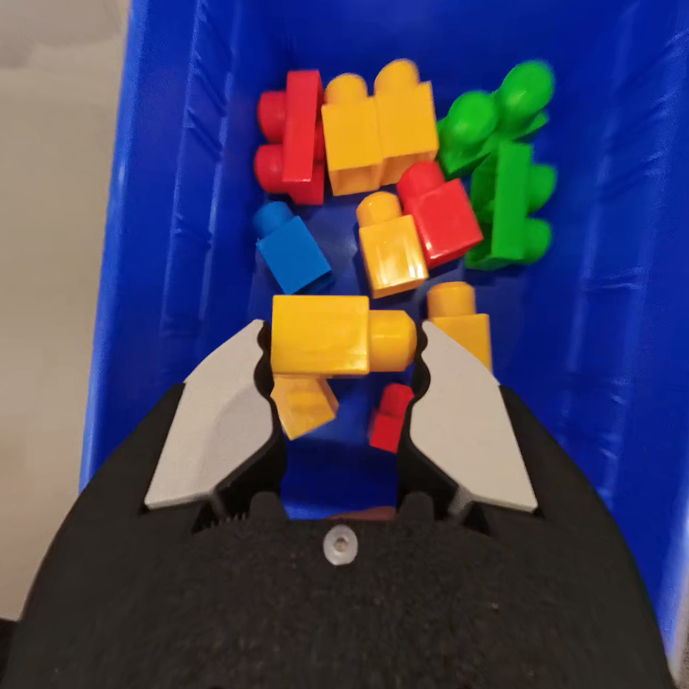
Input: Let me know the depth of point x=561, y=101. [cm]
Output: 17.6cm
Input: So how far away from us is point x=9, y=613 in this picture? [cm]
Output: 22.8cm
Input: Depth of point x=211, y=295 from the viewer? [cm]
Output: 16.1cm
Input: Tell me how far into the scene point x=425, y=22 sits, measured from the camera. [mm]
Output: 156mm
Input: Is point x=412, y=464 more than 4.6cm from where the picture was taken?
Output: Yes
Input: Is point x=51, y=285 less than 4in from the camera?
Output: No
